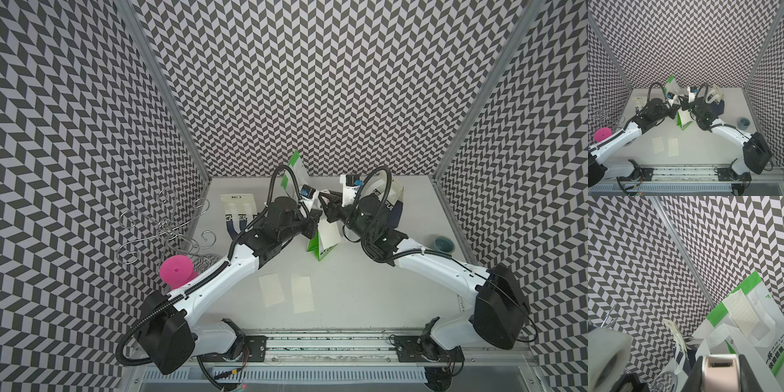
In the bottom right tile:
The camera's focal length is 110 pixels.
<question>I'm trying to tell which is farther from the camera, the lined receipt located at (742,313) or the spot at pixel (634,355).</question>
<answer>The spot at pixel (634,355)</answer>
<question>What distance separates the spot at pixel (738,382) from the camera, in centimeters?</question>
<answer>5.5 cm</answer>
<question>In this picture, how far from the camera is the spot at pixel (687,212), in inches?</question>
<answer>20.9 in</answer>
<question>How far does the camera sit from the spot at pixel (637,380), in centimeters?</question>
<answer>14.0 cm</answer>
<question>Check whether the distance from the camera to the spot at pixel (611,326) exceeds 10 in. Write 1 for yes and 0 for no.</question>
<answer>1</answer>
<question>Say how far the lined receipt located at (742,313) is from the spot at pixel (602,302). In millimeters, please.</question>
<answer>554 mm</answer>
